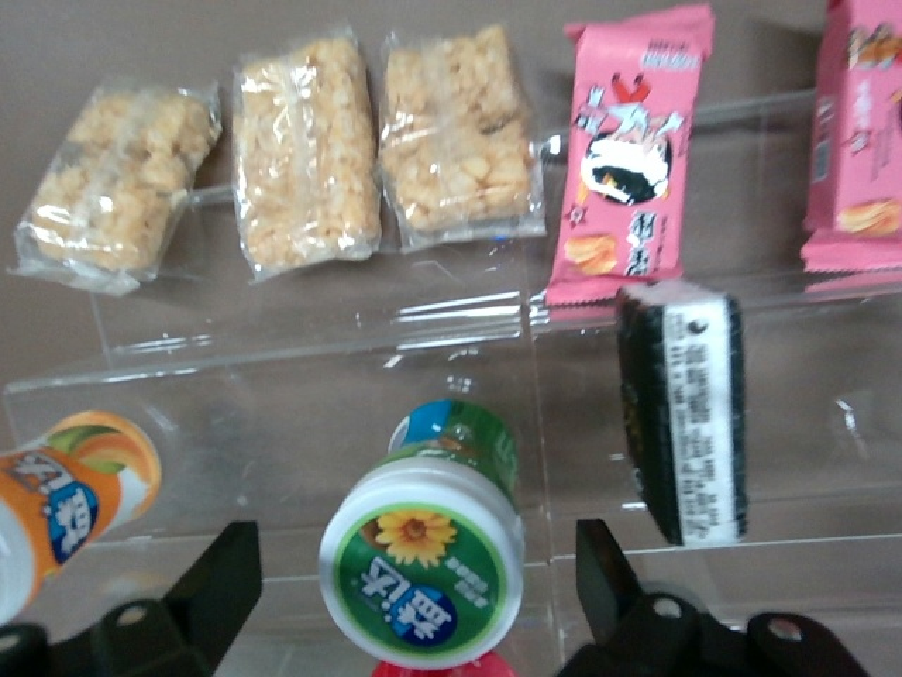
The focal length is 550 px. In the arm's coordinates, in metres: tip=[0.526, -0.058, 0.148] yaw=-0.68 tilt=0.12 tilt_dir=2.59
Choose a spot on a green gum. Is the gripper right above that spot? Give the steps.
Green gum: pixel (423, 553)
Going straight down, the gripper lands at: (423, 525)
Offset right in the image ≈ 0.004 m
Offset up in the image ≈ 0.000 m
Image right, in the arm's axes = (cos(yaw), sin(yaw)) = (cos(-0.68), sin(-0.68)) = (0.778, -0.629)
Image up, in the arm's axes = (-sin(yaw), cos(yaw)) = (0.629, 0.778)
Move = offset right × image right + offset up × image up = 0.004 × (0.778, -0.629) + 0.000 × (0.629, 0.778) = (0.003, -0.003) m
Goal = tip + move = (0.526, -0.058) + (0.003, -0.003) = (0.529, -0.061) m
Length of the move = √(0.003² + (-0.003)²) = 0.004 m
Lined up (within 0.02 m)? 0.004 < 0.02, so yes
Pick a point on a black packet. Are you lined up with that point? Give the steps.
Black packet: pixel (682, 409)
Going straight down, the gripper lands at: (423, 525)
Offset right in the image ≈ 0.074 m
Offset up in the image ≈ 0.031 m
Image right, in the arm's axes = (cos(yaw), sin(yaw)) = (cos(-0.68), sin(-0.68)) = (0.778, -0.629)
Image up, in the arm's axes = (-sin(yaw), cos(yaw)) = (0.629, 0.778)
Move = offset right × image right + offset up × image up = 0.074 × (0.778, -0.629) + 0.031 × (0.629, 0.778) = (0.077, -0.022) m
Goal = tip + move = (0.526, -0.058) + (0.077, -0.022) = (0.603, -0.080) m
Length of the move = √(0.077² + (-0.022)²) = 0.080 m
Lined up (within 0.02 m)? 0.080 ≥ 0.02, so no
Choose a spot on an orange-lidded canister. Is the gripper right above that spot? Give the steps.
Orange-lidded canister: pixel (64, 494)
Going straight down, the gripper lands at: (423, 525)
Offset right in the image ≈ -0.128 m
Offset up in the image ≈ -0.002 m
Image right, in the arm's axes = (cos(yaw), sin(yaw)) = (cos(-0.68), sin(-0.68)) = (0.778, -0.629)
Image up, in the arm's axes = (-sin(yaw), cos(yaw)) = (0.629, 0.778)
Move = offset right × image right + offset up × image up = -0.128 × (0.778, -0.629) + (-0.002) × (0.629, 0.778) = (-0.101, 0.079) m
Goal = tip + move = (0.526, -0.058) + (-0.101, 0.079) = (0.425, 0.021) m
Length of the move = √((-0.101)² + 0.079²) = 0.128 m
Lined up (within 0.02 m)? 0.128 ≥ 0.02, so no
